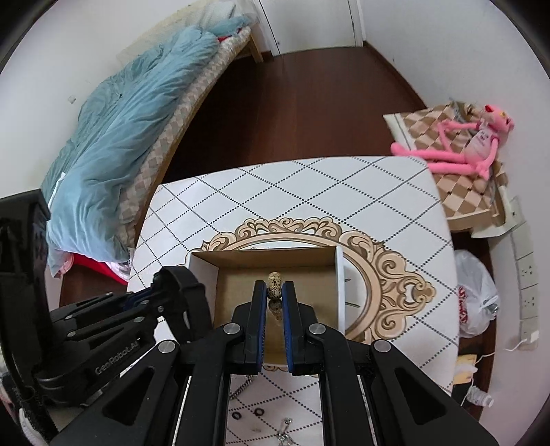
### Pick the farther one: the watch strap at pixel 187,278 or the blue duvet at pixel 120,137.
The blue duvet.

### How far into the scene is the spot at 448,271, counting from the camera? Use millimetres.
About 206 millimetres.

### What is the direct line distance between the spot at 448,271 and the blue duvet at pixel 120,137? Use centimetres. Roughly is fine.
About 76 centimetres.

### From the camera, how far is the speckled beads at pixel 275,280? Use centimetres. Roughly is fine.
About 12 centimetres.

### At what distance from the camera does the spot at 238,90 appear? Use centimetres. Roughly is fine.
About 138 centimetres.

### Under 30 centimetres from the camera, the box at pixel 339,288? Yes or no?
Yes.

